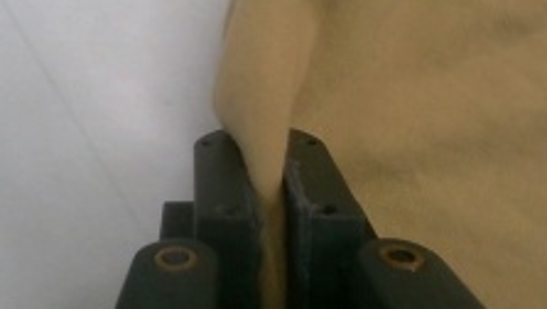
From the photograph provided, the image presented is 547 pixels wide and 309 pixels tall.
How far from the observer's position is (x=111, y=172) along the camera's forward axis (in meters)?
0.119

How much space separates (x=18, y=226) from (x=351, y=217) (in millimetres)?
80

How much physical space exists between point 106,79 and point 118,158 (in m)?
0.019

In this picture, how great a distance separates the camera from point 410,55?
9.9 cm

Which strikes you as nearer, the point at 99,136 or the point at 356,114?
the point at 356,114

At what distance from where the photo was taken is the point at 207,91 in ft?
0.406

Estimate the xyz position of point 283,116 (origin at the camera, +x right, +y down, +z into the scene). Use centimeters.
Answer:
(0.1, -0.6, 9.1)

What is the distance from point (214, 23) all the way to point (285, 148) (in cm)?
4.9

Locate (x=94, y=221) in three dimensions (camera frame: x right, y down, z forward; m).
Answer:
(-0.040, 0.015, 0.116)

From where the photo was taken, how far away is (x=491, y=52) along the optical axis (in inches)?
3.94

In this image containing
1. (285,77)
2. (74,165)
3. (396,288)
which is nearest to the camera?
(396,288)

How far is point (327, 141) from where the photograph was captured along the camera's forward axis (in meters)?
0.096

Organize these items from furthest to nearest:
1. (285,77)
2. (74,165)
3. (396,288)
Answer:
(74,165) → (285,77) → (396,288)

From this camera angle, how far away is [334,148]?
9.6 centimetres

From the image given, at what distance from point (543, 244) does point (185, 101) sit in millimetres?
75

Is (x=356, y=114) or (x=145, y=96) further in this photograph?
(x=145, y=96)

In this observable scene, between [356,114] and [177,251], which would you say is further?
[356,114]

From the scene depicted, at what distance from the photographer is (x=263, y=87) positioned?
3.59 inches

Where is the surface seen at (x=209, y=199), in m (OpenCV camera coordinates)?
(-0.009, 0.007, 0.078)

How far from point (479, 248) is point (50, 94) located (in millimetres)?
96

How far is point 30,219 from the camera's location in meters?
0.116

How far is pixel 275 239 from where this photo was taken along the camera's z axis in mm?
85

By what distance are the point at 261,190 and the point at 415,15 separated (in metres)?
0.044
